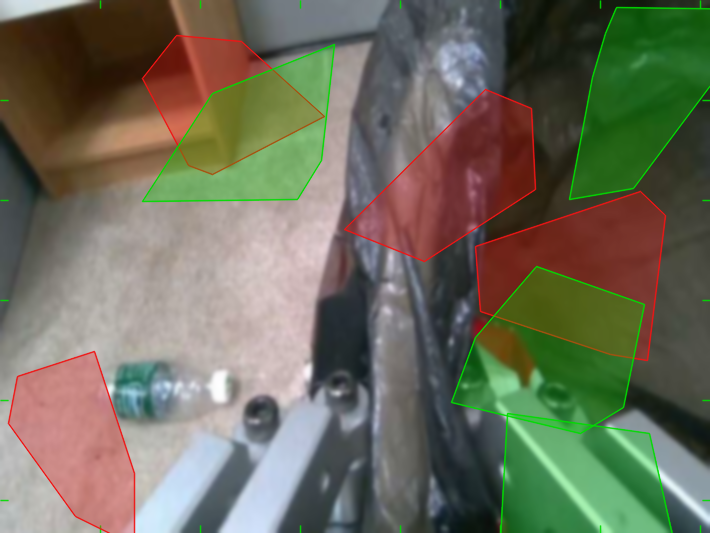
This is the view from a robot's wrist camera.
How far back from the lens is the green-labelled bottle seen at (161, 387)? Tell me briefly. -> Its depth is about 58.8 cm.
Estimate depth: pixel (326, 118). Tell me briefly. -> Its depth is about 94.5 cm.
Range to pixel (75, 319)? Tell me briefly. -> 71.3 cm, roughly.
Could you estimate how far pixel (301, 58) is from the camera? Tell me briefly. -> It's 108.3 cm away.
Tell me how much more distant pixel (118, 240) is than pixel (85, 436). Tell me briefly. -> Something like 21.2 cm.
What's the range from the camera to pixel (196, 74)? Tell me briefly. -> Looks like 76.5 cm.
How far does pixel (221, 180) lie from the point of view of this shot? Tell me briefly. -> Looks like 87.2 cm.
